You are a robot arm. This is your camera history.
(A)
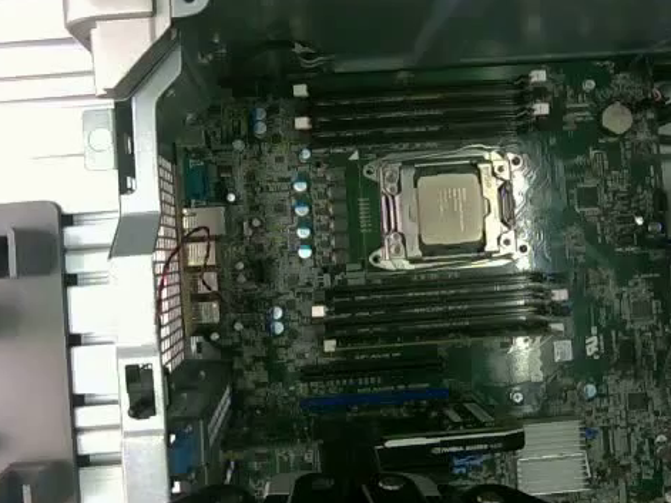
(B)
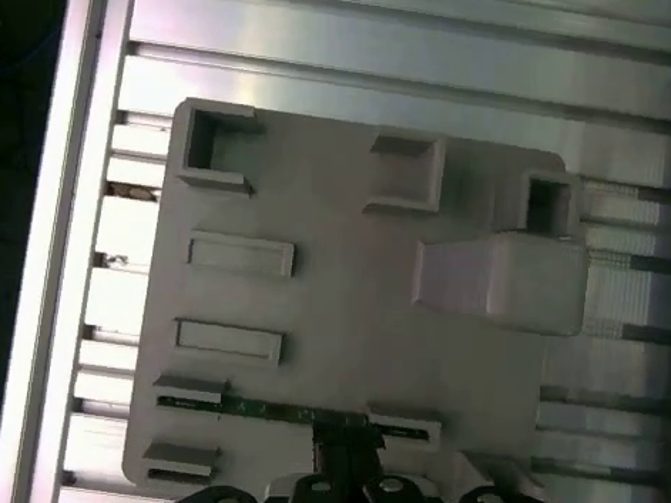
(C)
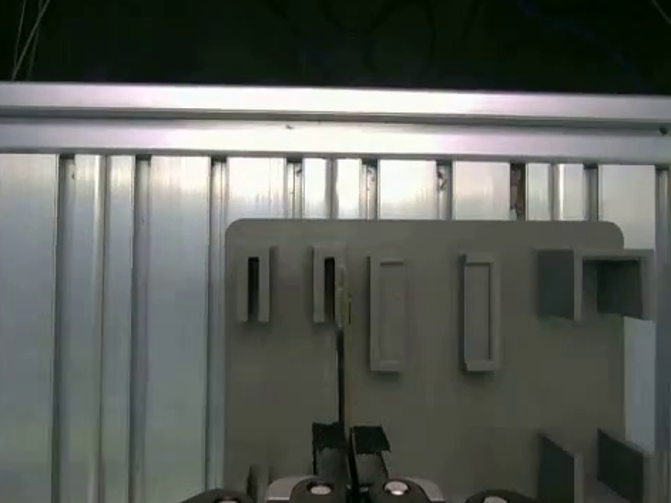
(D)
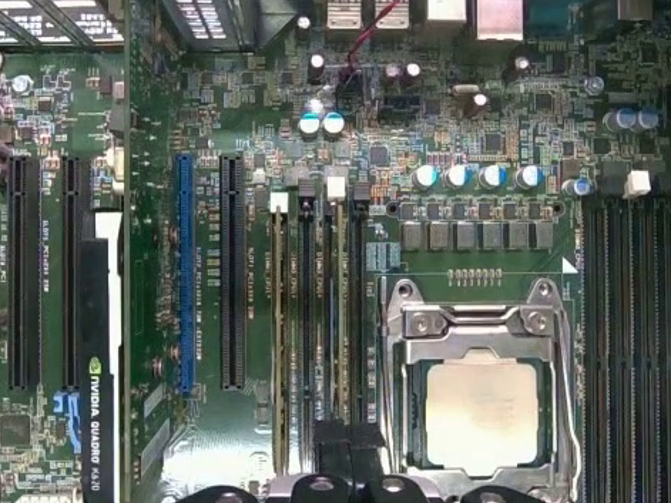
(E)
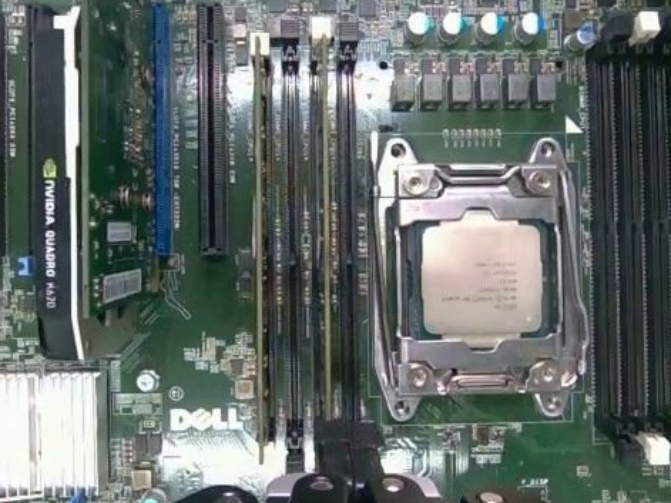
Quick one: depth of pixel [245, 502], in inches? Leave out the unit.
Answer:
4.1
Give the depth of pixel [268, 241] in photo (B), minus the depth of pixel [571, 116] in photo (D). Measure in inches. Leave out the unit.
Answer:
2.4
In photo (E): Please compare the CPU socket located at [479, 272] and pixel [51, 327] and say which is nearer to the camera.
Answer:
pixel [51, 327]
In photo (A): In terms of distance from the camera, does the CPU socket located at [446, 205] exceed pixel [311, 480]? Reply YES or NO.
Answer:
YES
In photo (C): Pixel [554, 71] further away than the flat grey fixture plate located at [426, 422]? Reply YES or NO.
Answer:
YES
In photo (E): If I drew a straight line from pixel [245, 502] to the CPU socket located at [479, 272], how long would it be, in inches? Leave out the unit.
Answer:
5.0
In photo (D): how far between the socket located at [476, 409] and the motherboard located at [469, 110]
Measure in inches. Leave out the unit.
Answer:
4.6
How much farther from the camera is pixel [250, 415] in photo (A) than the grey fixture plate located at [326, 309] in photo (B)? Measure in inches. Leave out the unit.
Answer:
1.9
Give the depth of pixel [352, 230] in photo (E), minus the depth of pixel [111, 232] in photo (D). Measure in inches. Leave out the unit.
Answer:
2.1
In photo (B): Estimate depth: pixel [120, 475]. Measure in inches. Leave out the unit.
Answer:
11.9
